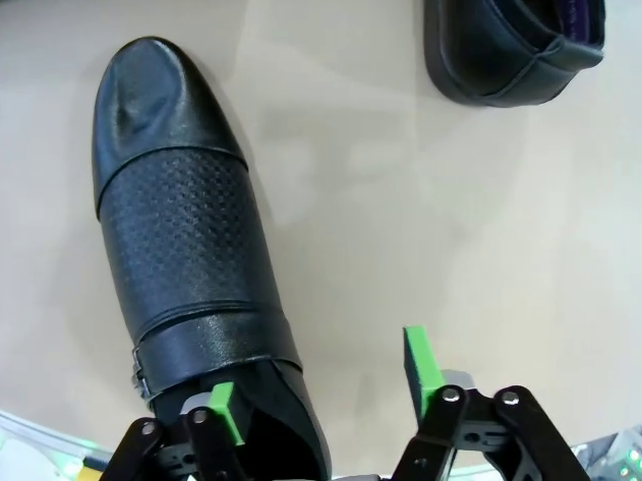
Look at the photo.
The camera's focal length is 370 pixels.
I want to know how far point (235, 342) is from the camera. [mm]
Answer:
142 mm
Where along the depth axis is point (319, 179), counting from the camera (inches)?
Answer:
8.0 in
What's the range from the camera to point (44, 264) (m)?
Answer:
0.201 m
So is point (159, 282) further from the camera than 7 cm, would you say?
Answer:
Yes
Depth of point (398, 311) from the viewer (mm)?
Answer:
227 mm
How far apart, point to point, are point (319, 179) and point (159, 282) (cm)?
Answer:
10.4 cm
